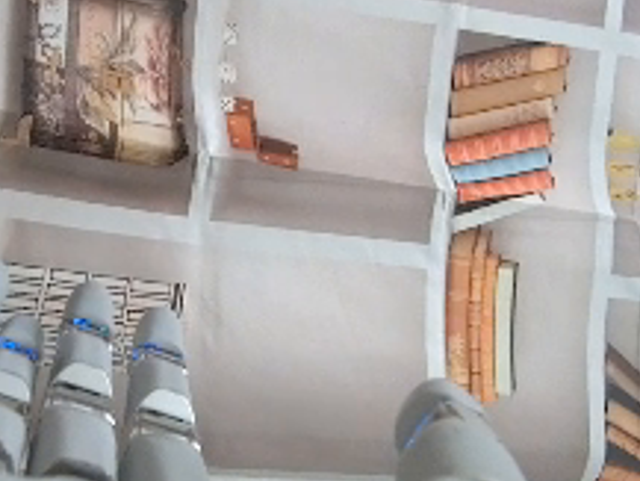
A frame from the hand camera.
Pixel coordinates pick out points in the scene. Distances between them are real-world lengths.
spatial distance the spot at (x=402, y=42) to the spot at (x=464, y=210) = 13.5cm
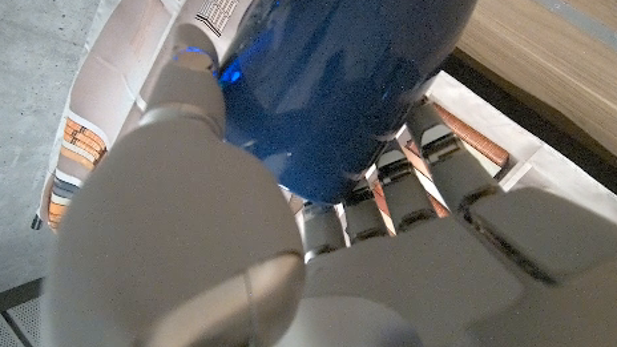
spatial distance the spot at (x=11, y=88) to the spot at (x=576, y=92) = 122.3cm
